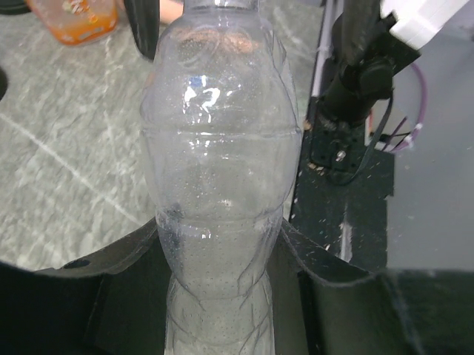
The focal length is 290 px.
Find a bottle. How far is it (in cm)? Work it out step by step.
Position in the image: (76, 22)
Edges: (44, 22), (116, 22)
Apparent size = 116 - 44 = 72 px
True size: about 9.6 cm
Depth = focal length * true size / apparent size = 290 * 9.6 / 72 = 38.7 cm
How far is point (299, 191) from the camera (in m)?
0.356
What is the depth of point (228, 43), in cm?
8.0
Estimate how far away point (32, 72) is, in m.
0.402
